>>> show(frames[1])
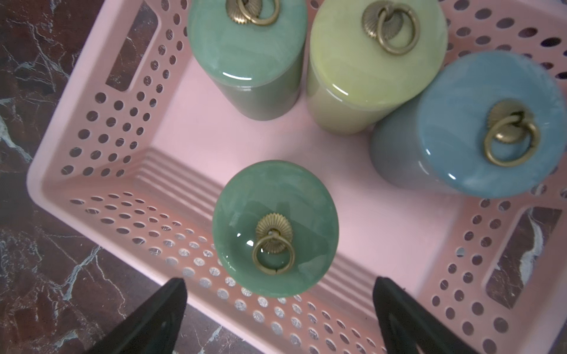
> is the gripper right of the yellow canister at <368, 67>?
no
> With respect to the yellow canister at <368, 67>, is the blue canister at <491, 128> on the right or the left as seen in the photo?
right
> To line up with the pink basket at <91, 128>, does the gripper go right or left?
left
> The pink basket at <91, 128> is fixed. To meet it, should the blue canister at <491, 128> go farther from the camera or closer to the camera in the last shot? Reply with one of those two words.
farther
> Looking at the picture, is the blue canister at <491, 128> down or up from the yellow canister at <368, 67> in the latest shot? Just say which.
down
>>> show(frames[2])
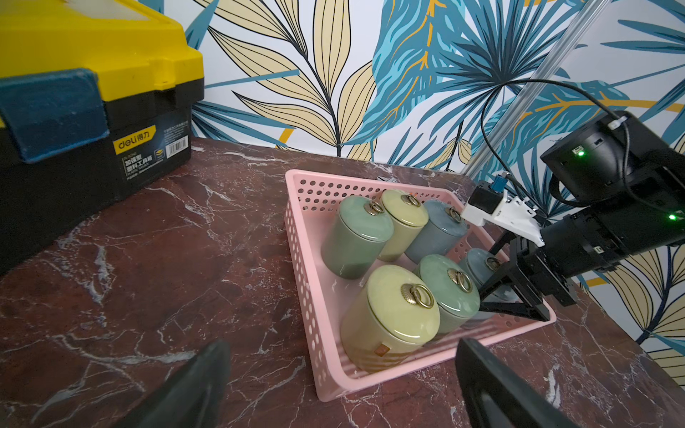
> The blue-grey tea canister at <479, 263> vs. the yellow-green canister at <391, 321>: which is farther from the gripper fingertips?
the blue-grey tea canister
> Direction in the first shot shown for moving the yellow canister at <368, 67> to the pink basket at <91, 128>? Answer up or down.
down
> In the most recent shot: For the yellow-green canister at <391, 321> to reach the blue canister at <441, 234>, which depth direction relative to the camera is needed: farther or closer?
farther
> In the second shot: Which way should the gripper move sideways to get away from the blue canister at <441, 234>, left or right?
left
